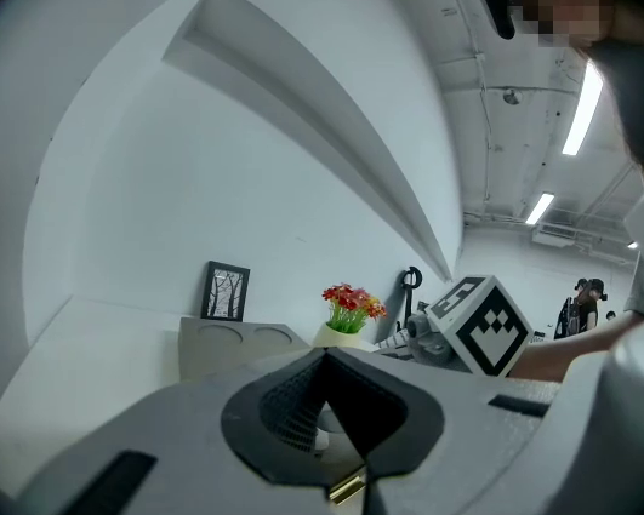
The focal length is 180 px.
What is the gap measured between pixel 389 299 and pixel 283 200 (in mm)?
1134

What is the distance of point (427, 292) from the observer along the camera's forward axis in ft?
7.789

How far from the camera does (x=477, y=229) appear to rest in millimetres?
3779

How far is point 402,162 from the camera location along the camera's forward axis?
0.748 m

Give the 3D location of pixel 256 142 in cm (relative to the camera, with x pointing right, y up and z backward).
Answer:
(-18.2, 32.2, -44.6)

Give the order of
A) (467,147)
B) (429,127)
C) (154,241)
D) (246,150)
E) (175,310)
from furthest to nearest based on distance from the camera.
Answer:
(467,147) → (429,127) → (246,150) → (175,310) → (154,241)

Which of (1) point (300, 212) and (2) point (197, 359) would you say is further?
(1) point (300, 212)

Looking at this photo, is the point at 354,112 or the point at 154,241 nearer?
the point at 154,241

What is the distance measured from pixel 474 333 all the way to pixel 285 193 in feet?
1.833

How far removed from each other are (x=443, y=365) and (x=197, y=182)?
53.5 cm

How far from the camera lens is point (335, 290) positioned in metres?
0.437

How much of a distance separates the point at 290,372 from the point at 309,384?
18 mm

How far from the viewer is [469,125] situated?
1.608 m

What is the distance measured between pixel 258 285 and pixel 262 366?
481mm

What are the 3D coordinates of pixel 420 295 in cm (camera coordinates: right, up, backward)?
(119.6, -45.7, -205.1)

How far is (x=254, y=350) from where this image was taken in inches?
11.04

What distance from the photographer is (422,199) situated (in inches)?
40.95

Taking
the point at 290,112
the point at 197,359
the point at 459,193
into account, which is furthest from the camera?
the point at 459,193

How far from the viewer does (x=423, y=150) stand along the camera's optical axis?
38.08 inches

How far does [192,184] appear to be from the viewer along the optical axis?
1.178 feet

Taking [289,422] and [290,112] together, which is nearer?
[289,422]

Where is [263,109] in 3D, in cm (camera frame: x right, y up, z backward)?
(-16.8, 42.9, -43.2)

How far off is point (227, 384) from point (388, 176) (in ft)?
3.183
